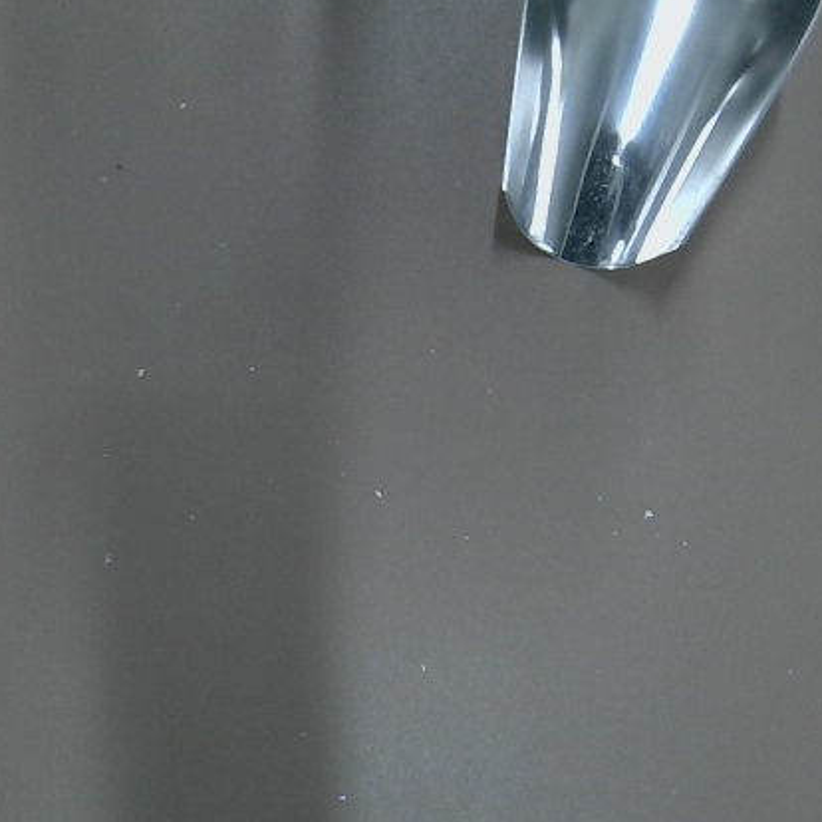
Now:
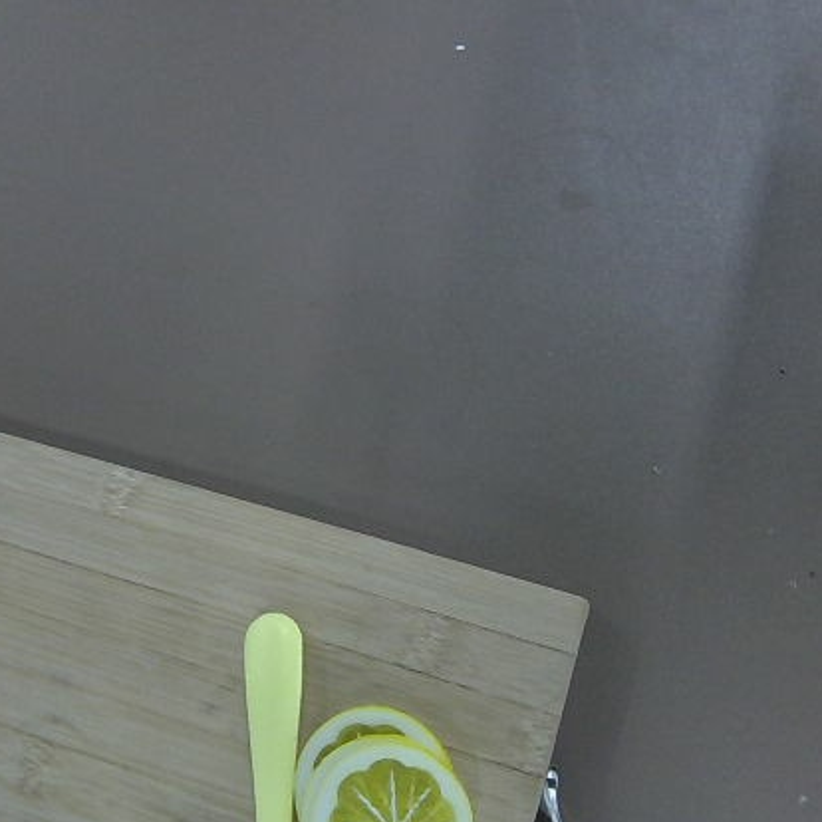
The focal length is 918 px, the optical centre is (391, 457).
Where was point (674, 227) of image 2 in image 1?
out of view
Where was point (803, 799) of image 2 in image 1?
[142, 372]
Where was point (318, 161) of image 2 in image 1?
out of view
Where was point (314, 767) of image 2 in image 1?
out of view
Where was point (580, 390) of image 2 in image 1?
out of view
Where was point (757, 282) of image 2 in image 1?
out of view
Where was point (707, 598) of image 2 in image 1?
[30, 208]
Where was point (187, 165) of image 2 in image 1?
out of view
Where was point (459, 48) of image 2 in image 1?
out of view
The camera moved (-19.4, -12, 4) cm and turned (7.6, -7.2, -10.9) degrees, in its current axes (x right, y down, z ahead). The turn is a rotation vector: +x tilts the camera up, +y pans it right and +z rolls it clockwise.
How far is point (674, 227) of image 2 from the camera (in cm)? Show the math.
Same point in image 1: out of view, so can't triangulate
Depth by eye ≈ 35.8 cm
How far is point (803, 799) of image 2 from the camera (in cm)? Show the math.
Same point in image 1: (142, 372)
Lens distortion: small
With the camera's turn undone = (142, 372) rotated by (-7.6, 7.2, 10.9) degrees = (271, 461)
Shift in x = 271 − 803 = -532 px
Pixels from centre = 271 − 391 = -120 px
Depth = (focal length × move right − pixels from centre × move ahead) ÷ shift = (918 × (-19.4) − (-120) × 4) ÷ (-532) = (-17809.2 − (-480)) ÷ (-532) = -17329.2 ÷ (-532) = 32.6 cm
